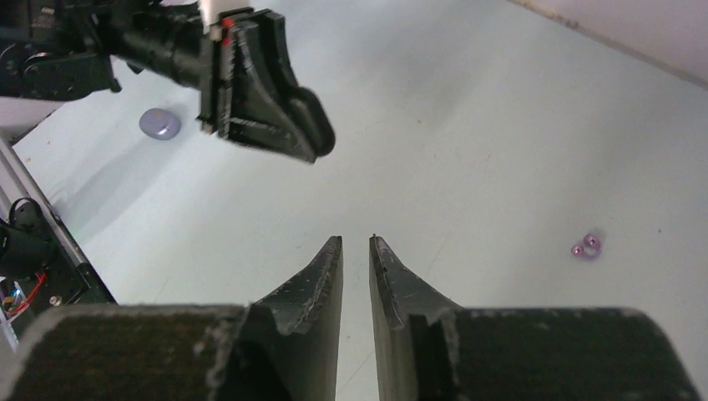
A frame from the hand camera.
| viewer distance to the point at [502, 55] | 51 cm |
| the point at [502, 55] distance from the point at [142, 93] | 58 cm |
| depth difference (the point at [123, 78] farther than the point at [159, 254]) | 14 cm |
| the point at [382, 93] compared to the point at [142, 93], nearer | the point at [382, 93] |
| line length the point at [123, 78] to the point at [382, 93] | 47 cm |
